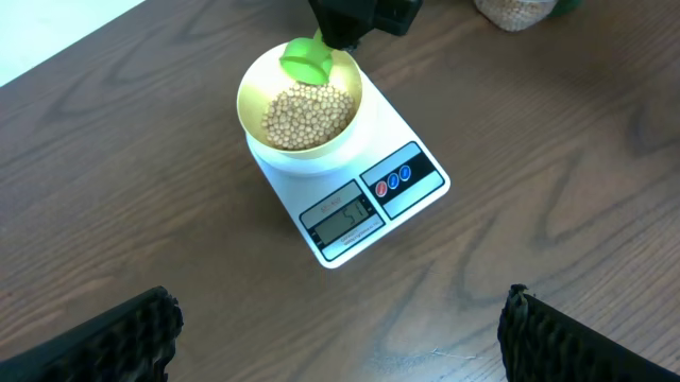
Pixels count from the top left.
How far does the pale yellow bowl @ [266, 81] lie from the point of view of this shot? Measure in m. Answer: Depth: 0.346m.
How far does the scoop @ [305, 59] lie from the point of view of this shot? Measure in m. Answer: Depth: 0.285m.
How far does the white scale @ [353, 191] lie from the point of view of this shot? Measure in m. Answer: Depth: 0.342m.
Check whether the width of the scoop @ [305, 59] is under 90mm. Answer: Yes.
